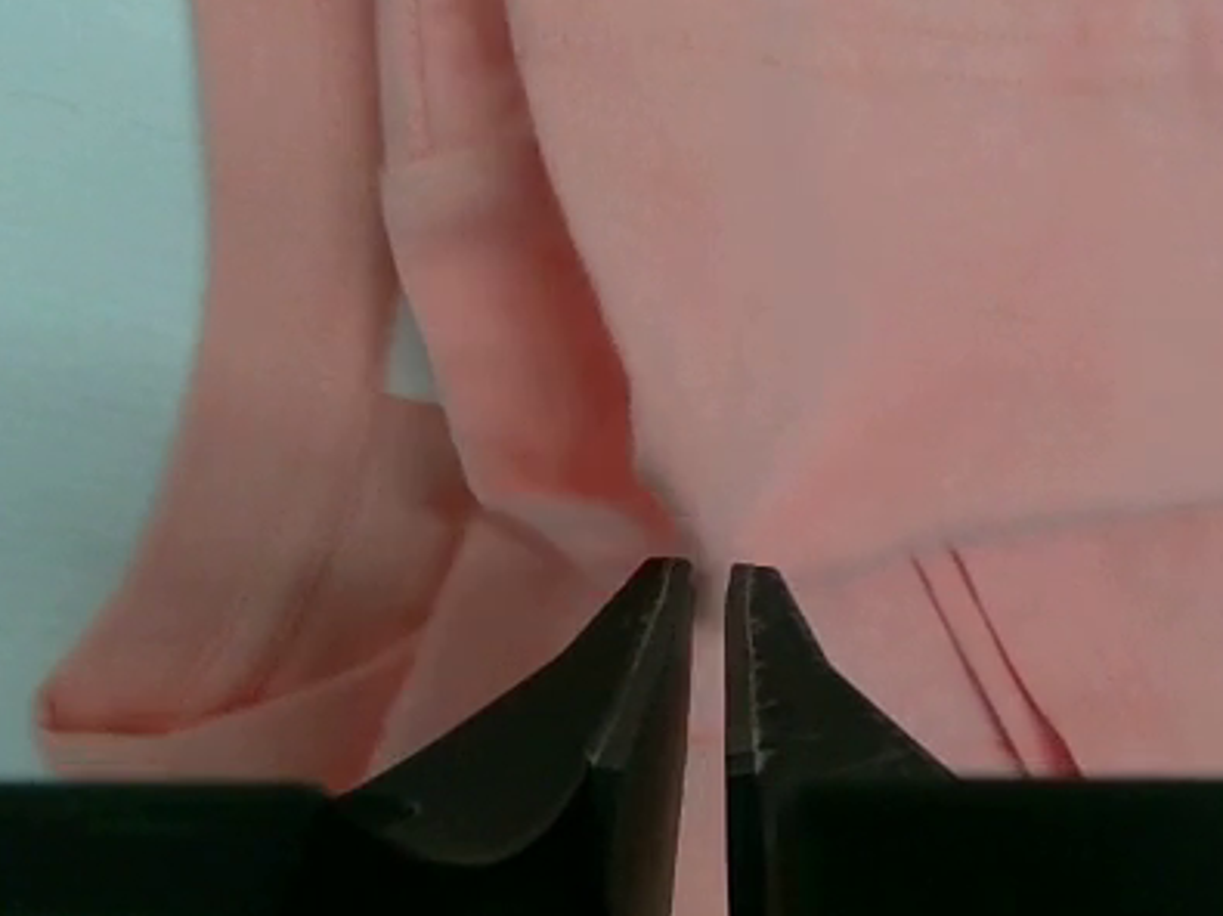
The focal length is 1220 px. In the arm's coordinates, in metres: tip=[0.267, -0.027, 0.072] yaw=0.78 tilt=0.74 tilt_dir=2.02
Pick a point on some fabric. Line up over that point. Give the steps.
Fabric: pixel (930, 181)
Going straight down, the gripper lands at: (643, 515)
Offset right in the picture ≈ 0.050 m
Offset up in the picture ≈ 0.052 m
Picture right, in the arm's axes = (cos(yaw), sin(yaw)) = (cos(0.78), sin(0.78)) = (0.711, 0.703)
Picture up, in the arm's axes = (-sin(yaw), cos(yaw)) = (-0.703, 0.711)
Move = offset right * picture right + offset up * picture up = 0.050 * (0.711, 0.703) + 0.052 * (-0.703, 0.711) = (-0.001, 0.072) m
Target = tip + move = (0.267, -0.027) + (-0.001, 0.072) = (0.266, 0.045) m
Distance to move = sqrt((-0.001)^2 + 0.072^2) = 0.072 m
Already lined up (within 0.02 m)? 0.072 >= 0.02, so no
